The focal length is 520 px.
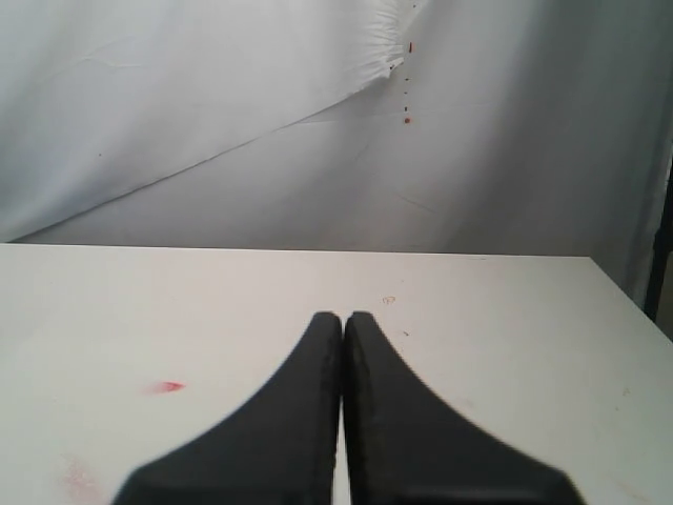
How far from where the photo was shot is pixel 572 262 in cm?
69.1

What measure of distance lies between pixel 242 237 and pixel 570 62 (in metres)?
0.660

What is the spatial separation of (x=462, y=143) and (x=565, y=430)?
24.13 inches

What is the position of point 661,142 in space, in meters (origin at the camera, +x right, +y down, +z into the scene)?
(0.581, -0.159, 0.932)

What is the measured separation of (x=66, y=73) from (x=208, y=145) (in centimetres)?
25.4

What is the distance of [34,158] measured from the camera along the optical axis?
931 mm

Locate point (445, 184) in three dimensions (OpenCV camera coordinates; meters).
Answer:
(0.204, -0.088, 0.965)

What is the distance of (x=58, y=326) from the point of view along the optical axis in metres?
0.534

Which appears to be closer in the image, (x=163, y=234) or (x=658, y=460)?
(x=658, y=460)

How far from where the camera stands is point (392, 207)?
3.227 feet

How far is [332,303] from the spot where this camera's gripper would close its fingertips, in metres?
0.465

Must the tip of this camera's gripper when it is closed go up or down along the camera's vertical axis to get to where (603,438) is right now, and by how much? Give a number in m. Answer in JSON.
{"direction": "down", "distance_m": 0.126}

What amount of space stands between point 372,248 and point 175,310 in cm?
52.0

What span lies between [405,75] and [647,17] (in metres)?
0.399

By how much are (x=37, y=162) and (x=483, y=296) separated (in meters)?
0.803

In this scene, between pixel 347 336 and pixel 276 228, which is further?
pixel 276 228

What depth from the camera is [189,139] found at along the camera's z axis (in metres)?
0.921

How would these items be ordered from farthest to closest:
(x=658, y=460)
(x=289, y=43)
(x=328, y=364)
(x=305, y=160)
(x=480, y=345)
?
(x=305, y=160) > (x=289, y=43) > (x=480, y=345) > (x=658, y=460) > (x=328, y=364)

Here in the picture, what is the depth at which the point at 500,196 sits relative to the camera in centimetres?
97.5

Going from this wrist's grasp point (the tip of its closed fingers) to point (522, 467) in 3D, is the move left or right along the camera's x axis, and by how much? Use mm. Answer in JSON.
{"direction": "right", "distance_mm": 19}

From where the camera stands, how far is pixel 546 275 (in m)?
0.658

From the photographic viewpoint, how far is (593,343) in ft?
1.711

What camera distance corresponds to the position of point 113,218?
0.987 m

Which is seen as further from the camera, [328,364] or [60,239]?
[60,239]

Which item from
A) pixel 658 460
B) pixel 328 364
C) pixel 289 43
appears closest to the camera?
pixel 328 364

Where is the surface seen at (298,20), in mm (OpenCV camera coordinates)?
(-60, -342, 842)

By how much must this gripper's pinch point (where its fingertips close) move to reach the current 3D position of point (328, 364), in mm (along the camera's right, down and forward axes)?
(-3, -11, -30)
